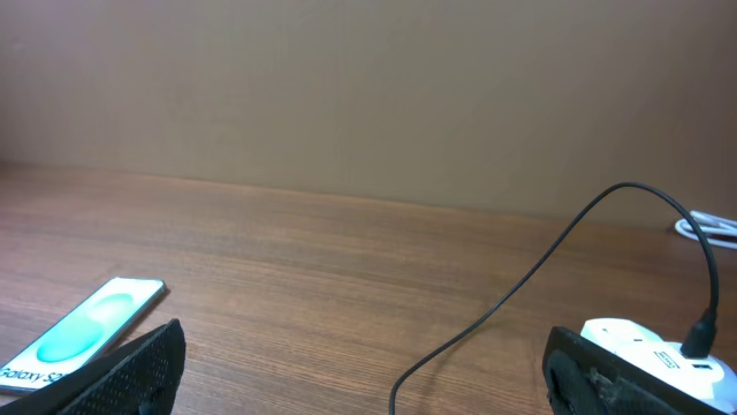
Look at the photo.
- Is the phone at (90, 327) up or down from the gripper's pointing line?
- Down
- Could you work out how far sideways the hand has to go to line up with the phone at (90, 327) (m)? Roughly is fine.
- Left: 0.26 m
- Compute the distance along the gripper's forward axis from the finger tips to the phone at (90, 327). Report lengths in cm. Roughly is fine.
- 20 cm
